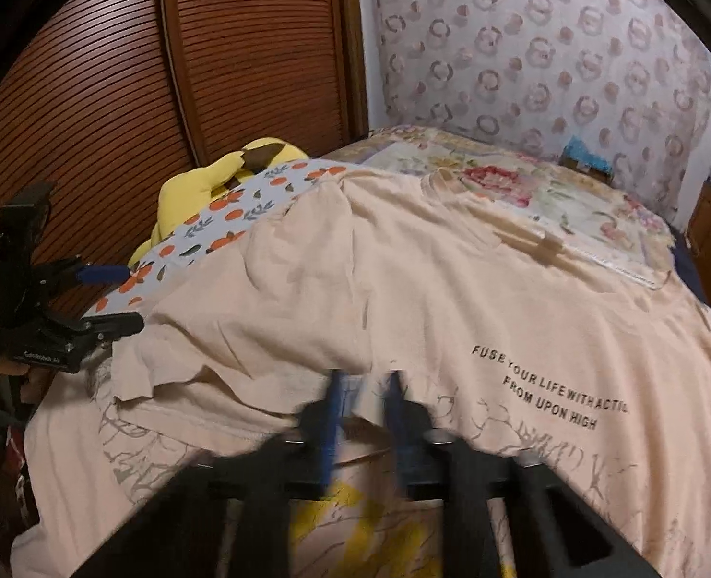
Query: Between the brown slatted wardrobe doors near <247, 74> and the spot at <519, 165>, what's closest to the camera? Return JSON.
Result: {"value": "brown slatted wardrobe doors near <247, 74>"}
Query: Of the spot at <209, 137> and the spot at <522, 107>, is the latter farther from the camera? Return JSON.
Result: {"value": true}
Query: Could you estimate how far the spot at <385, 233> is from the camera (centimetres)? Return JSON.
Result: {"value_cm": 22}
